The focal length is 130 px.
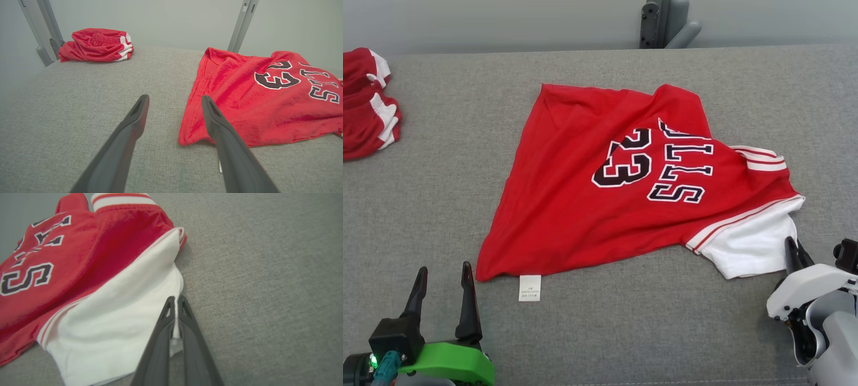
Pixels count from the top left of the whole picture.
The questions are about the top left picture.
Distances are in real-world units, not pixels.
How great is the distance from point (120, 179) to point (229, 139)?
0.058 meters

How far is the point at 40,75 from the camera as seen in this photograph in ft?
0.884

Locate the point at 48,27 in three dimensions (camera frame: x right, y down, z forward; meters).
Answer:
(-0.670, -0.341, 0.667)

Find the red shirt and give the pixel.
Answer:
[241,107]

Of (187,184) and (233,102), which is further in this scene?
(233,102)

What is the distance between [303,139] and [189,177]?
0.178m

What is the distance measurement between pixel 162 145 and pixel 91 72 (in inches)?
8.88

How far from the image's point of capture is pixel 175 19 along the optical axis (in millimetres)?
653

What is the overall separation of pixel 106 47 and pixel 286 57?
425 mm

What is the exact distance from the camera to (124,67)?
0.299 meters

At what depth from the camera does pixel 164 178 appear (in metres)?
0.144

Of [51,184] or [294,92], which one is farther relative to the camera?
[294,92]

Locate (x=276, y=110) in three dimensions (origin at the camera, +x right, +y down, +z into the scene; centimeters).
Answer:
(14.9, 2.9, 18.5)

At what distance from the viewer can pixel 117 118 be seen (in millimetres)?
194

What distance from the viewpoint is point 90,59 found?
30.0 cm

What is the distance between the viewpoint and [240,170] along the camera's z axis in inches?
2.20

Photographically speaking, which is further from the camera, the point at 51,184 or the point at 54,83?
the point at 54,83

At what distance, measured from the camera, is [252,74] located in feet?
0.911
